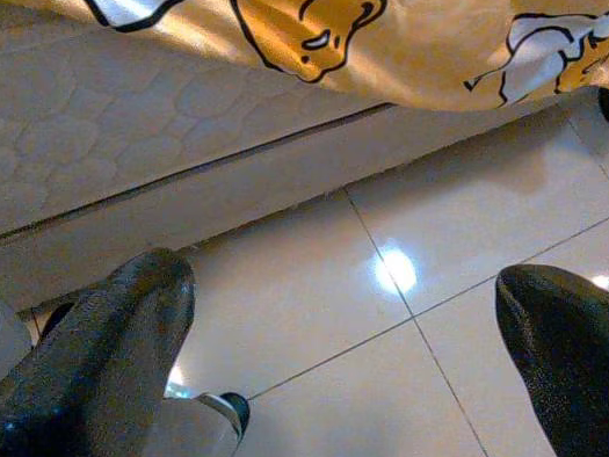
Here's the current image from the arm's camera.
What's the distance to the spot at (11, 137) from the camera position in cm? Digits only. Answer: 35.8
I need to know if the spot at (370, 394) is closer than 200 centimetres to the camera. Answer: Yes.
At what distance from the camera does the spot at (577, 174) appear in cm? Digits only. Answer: 90.2
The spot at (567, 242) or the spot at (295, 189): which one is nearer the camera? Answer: spot at (295, 189)
